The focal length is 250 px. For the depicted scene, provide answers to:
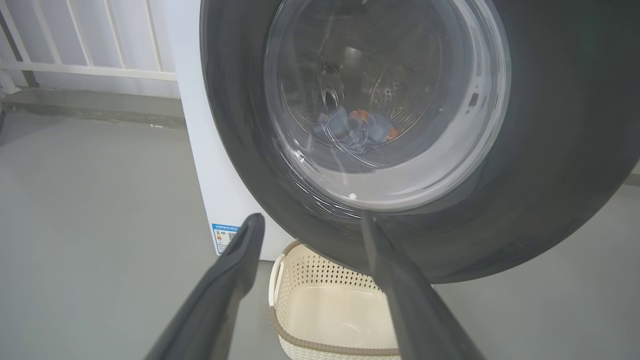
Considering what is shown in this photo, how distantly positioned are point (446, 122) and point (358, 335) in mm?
441

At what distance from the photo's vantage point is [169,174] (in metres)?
0.812

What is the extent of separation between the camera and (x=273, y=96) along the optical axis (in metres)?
0.379

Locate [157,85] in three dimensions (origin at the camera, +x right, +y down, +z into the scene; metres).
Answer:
(-0.732, -0.407, 1.068)

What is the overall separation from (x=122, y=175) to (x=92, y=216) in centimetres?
17.3

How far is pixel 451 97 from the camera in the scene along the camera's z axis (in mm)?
384

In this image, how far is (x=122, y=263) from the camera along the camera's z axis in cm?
55.9

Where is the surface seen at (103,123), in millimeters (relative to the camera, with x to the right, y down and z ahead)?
(-963, -233, 1042)

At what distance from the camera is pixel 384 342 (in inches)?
18.49

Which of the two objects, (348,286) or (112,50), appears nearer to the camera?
(348,286)

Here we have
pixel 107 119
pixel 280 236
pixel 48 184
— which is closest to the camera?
pixel 280 236

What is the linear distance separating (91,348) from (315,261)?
17.30 inches

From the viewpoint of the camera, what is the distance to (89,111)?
3.298 feet

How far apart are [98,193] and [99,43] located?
26.12 inches

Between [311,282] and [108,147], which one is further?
[108,147]

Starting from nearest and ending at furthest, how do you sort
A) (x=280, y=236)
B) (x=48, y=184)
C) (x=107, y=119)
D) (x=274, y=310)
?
1. (x=274, y=310)
2. (x=280, y=236)
3. (x=48, y=184)
4. (x=107, y=119)

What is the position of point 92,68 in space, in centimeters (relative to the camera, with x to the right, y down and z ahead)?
(-97.4, -46.2, 99.0)

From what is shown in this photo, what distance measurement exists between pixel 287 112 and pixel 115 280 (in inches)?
21.27

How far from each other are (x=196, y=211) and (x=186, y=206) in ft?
0.149

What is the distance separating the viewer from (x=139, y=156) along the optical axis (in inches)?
34.29

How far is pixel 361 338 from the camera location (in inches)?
18.85

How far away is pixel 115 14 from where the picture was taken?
86.7 cm
